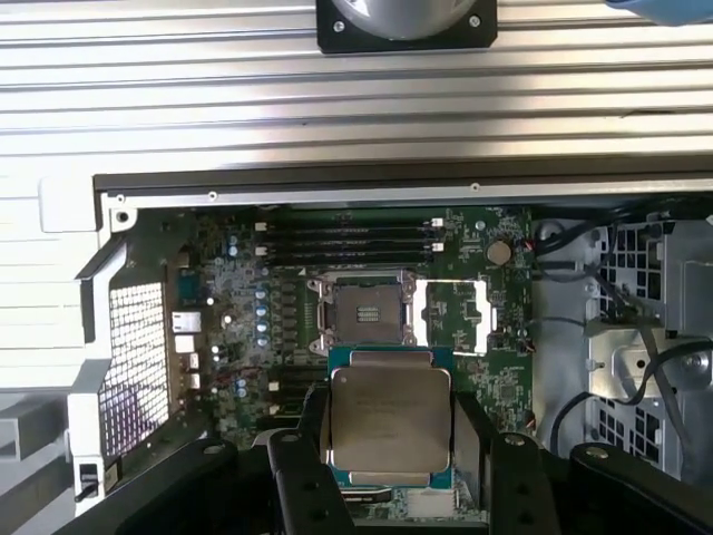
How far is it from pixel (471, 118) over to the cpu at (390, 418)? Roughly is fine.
Around 16 cm.
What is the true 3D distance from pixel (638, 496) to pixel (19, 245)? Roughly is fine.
Around 50 cm.
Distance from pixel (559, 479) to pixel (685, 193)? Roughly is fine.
Around 20 cm.
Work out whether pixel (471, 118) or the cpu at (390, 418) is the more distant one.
Pixel (471, 118).
